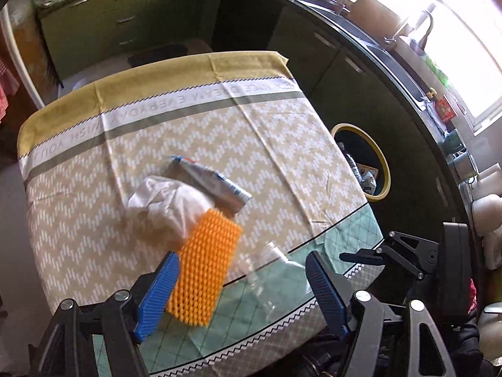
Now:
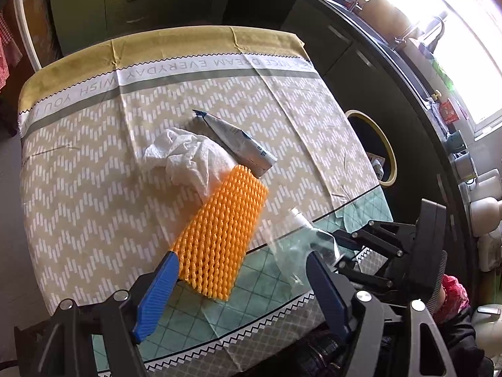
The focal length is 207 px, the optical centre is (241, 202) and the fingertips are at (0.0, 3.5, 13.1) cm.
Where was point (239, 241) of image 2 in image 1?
[215, 278]
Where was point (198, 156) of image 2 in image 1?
[174, 204]
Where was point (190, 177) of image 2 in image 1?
[168, 223]
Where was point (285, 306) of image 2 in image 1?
[265, 329]
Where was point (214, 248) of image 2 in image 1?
[192, 284]
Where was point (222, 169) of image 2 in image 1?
[198, 213]
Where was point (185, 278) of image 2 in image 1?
[169, 310]
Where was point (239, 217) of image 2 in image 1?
[213, 257]
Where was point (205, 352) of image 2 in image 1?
[194, 368]
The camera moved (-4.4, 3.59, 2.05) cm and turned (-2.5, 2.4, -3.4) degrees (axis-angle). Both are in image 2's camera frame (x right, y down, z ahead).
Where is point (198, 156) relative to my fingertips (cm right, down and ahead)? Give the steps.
In image 1: (174, 204)
Lens distortion: small
With the camera's turn undone = (174, 204) rotated by (2.5, -2.4, 3.4) degrees = (164, 191)
Parallax in y = 191 - 156 = 35 px
Pixels from centre = 191 - 202 = -11 px
Depth = (focal length * move down - pixels from centre * move ahead) / parallax = (207 * 3.59 - (-11) * 2.05) / 35 = (743.13 - (-22.55)) / 35 = 765.68 / 35 = 21.9 cm
Right of the camera: about -4.7 cm
Down from the camera: about -5.0 cm
Offset = (right, down, depth) - fingertips = (-4.7, -5.0, 21.9) - (0.0, 3.5, 13.1) = (-4.7, -8.5, 8.8) cm
Would closing now pinch that exact spot? no
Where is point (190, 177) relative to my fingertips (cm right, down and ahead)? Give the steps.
In image 1: (168, 223)
Lens distortion: small
With the camera's turn undone = (168, 223) rotated by (2.5, -2.4, 3.4) degrees = (157, 210)
Parallax in x = 157 - 190 = -33 px
Pixels from centre = 157 - 241 = -84 px
Depth = (focal length * move right - pixels from centre * move ahead) / parallax = (207 * (-4.4) - (-84) * 2.05) / (-33) = (-910.8 - (-172.2)) / (-33) = -738.6 / (-33) = 22.4 cm
Right of the camera: about -5.7 cm
Down from the camera: about -2.8 cm
Offset = (right, down, depth) - fingertips = (-5.7, -2.8, 22.4) - (0.0, 3.5, 13.1) = (-5.7, -6.3, 9.3) cm
Would closing now pinch that exact spot? no
